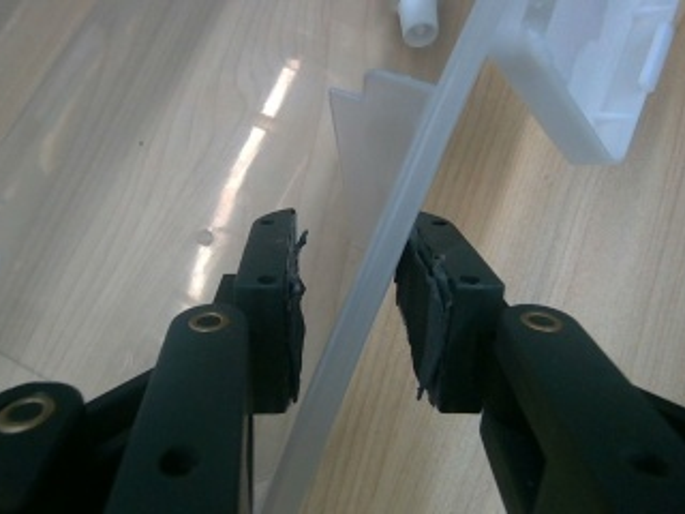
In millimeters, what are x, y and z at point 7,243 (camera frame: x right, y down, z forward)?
(-135, -6, 178)

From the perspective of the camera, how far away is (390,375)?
15.8 centimetres

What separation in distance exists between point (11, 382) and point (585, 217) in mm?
217

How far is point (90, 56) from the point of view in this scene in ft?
0.659

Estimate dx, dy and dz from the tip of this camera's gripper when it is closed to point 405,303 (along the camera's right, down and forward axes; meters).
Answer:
(0.010, 0.008, -0.013)

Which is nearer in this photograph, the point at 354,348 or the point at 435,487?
the point at 354,348

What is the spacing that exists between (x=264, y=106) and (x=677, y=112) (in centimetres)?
15.8

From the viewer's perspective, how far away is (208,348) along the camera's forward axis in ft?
0.222

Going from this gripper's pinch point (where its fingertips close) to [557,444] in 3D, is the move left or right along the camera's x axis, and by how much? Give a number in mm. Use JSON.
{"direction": "right", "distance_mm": 22}

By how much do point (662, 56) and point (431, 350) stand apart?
104 mm

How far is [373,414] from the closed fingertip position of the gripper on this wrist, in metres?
0.067

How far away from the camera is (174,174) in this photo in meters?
0.183

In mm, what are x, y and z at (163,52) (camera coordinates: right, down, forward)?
(-79, -90, 200)

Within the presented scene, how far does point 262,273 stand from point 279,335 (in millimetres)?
11

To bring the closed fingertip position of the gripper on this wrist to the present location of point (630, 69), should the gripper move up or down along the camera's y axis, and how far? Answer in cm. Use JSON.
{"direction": "up", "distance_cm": 5.1}

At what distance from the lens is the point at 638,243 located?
167 mm

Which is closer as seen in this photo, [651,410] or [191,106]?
[651,410]

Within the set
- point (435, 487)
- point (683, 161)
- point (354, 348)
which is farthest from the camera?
point (683, 161)

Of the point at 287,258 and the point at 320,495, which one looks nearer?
the point at 287,258

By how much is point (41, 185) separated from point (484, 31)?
0.180m

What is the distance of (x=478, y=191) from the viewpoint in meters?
0.175

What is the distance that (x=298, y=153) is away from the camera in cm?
18.3

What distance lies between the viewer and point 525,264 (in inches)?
6.57

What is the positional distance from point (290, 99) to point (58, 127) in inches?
3.95

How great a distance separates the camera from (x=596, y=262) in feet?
0.545

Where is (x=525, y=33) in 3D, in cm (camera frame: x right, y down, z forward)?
(3.5, -4.3, 9.0)

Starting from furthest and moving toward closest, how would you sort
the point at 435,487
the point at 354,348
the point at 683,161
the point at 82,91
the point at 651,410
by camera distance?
the point at 82,91 → the point at 683,161 → the point at 435,487 → the point at 354,348 → the point at 651,410
